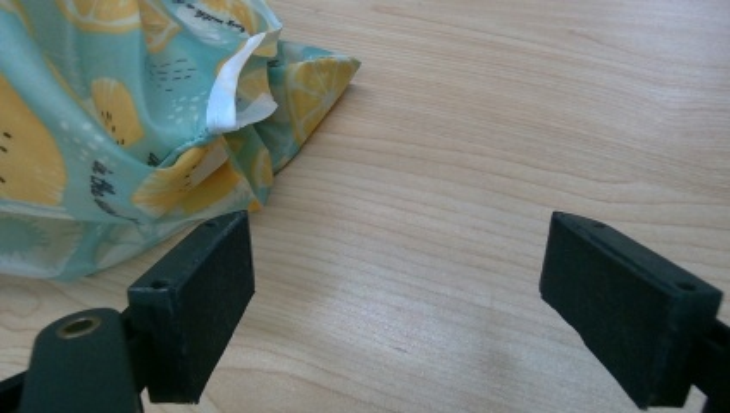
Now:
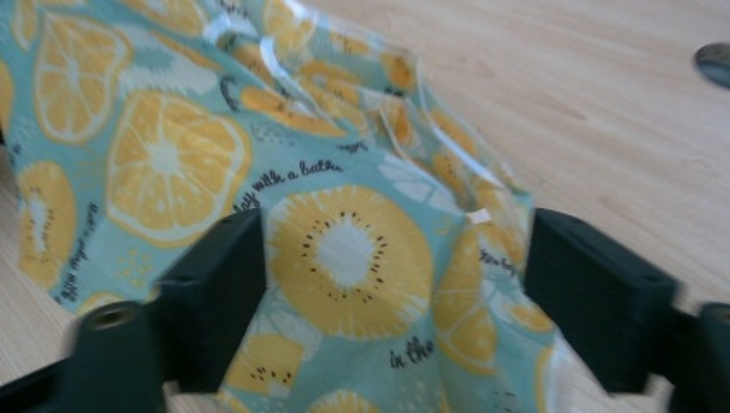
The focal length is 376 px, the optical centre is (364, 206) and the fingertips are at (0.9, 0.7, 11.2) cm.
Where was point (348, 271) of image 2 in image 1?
out of view
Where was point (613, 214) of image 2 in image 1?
[384, 15]
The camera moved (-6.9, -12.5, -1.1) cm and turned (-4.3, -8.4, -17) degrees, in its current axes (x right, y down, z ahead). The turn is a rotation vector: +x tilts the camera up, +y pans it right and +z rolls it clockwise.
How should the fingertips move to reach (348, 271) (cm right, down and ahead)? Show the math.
In image 1: out of view, so can't triangulate
Depth by eye ≈ 11.6 cm
Right of the camera = (x - centre x) · depth / focal length = (348 - 364) · 11.6 / 376 = -0.5 cm
Down from the camera = (y - centre y) · depth / focal length = (271 - 206) · 11.6 / 376 = 2.0 cm
Offset = (right, down, depth) - fingertips = (-0.5, 2.0, 11.6) - (0.9, 0.7, 11.2) = (-1.4, 1.3, 0.4) cm
Between the fingers? maybe
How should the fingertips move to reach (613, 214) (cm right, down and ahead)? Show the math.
In image 1: (384, 15)
Lens distortion: small
Corrected for the turn = (384, 15) rotated by (4.3, 8.4, 17) degrees = (505, -4)
Shift in y = -4 - 214 = -218 px
Pixels from centre = -4 - 206 = -210 px
Depth = (focal length · move down - pixels from centre · move ahead) / shift = (376 · (-12.5) - (-210) · (-1.1)) / (-218) = (-4700 - 231) / (-218) = -4931 / (-218) = 22.6 cm
Right of the camera ≈ 15.2 cm
Down from the camera ≈ 0.5 cm
Offset = (right, down, depth) - fingertips = (15.2, 0.5, 22.6) - (0.9, 0.7, 11.2) = (14.3, -0.2, 11.4) cm
Between the fingers? no
